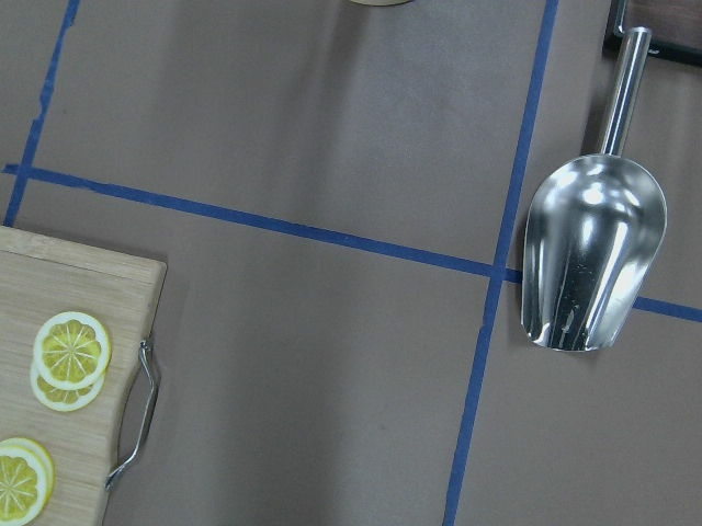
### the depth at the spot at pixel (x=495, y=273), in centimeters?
40.2 cm.

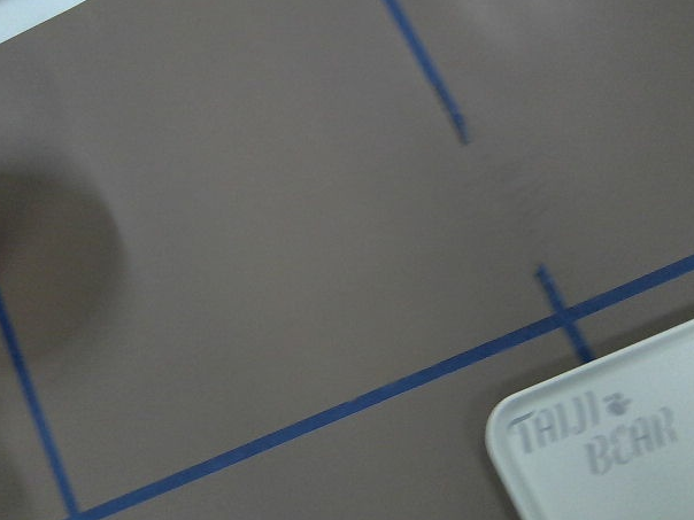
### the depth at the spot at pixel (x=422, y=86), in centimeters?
41.2 cm.

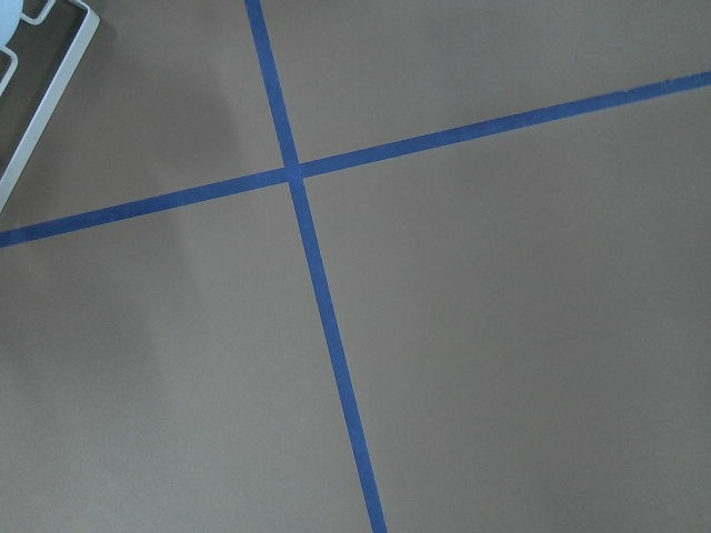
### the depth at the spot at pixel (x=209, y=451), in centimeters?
34.9 cm.

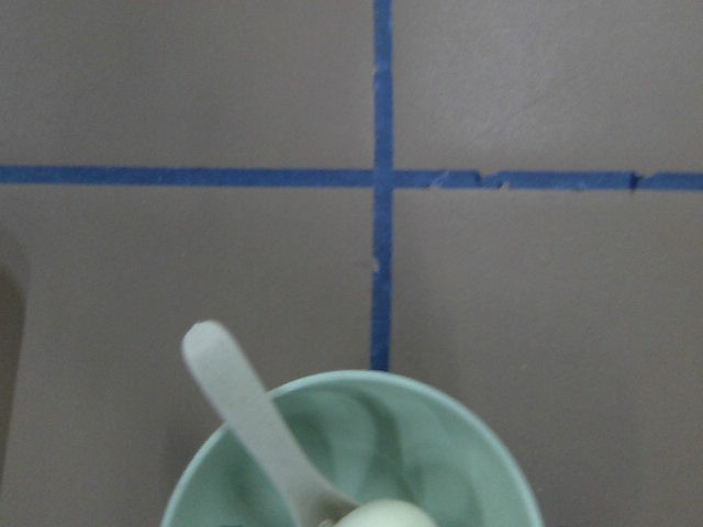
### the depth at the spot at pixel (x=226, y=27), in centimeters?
27.4 cm.

